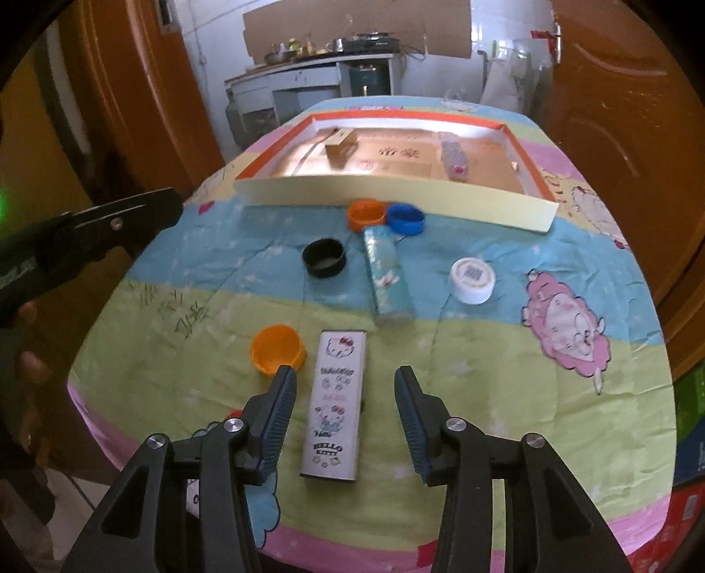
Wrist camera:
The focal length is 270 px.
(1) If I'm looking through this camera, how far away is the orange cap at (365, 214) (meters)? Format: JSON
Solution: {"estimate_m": 0.21}
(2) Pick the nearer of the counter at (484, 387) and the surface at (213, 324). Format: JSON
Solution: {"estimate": "counter at (484, 387)"}
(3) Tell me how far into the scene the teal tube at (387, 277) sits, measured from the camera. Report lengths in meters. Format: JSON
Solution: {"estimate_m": 0.16}
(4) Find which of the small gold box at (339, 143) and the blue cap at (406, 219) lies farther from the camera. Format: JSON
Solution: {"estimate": "small gold box"}
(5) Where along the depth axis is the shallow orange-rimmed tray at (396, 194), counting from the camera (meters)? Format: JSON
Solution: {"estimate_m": 0.21}
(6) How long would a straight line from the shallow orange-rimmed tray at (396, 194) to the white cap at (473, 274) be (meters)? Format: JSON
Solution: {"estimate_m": 0.10}
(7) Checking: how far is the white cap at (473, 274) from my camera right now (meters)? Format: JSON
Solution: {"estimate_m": 0.16}
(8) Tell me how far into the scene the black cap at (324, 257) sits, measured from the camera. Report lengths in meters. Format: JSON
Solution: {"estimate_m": 0.19}
